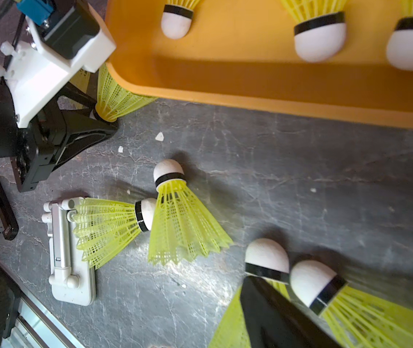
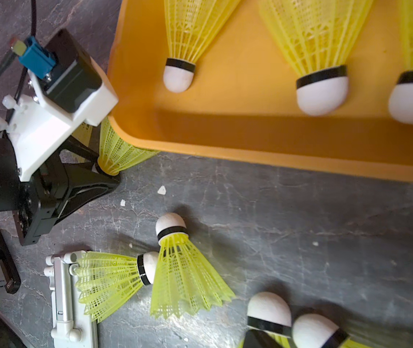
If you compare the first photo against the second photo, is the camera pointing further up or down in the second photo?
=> up
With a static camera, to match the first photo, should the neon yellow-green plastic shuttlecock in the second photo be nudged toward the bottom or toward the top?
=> toward the top
